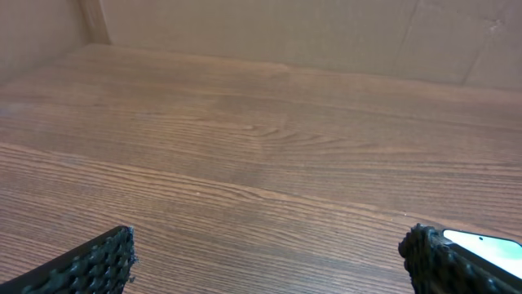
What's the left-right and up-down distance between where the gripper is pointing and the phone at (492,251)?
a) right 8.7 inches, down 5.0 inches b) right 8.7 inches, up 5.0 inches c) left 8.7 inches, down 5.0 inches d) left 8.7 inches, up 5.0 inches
a) right 8.7 inches, down 5.0 inches

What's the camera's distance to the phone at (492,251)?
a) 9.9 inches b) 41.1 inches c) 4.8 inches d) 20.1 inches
a) 9.9 inches

